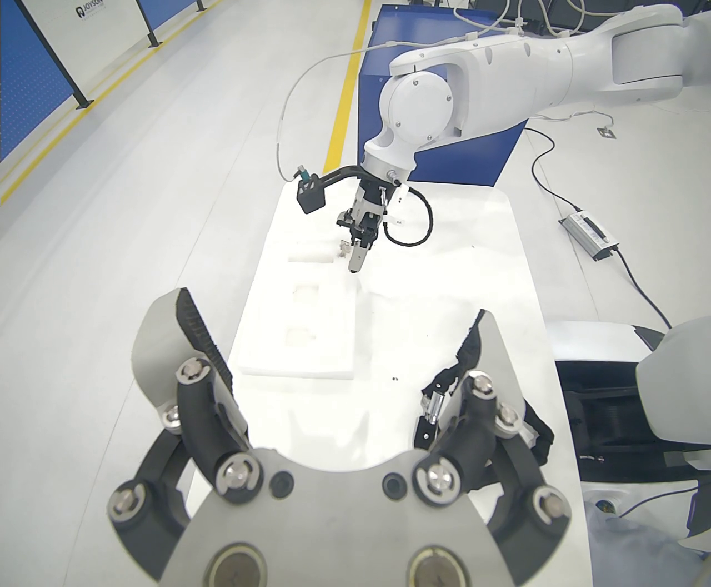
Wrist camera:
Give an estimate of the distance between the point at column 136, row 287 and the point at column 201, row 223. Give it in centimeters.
approx 47.8 centimeters

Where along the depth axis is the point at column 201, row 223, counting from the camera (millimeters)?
Roughly 1493 millimeters from the viewpoint.

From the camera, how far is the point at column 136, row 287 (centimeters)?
That's 130.5 centimeters.

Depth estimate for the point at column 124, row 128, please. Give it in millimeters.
Around 2053 millimeters.

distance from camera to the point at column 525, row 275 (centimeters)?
I'd estimate 56.2 centimeters.

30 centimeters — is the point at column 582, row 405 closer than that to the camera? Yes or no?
no

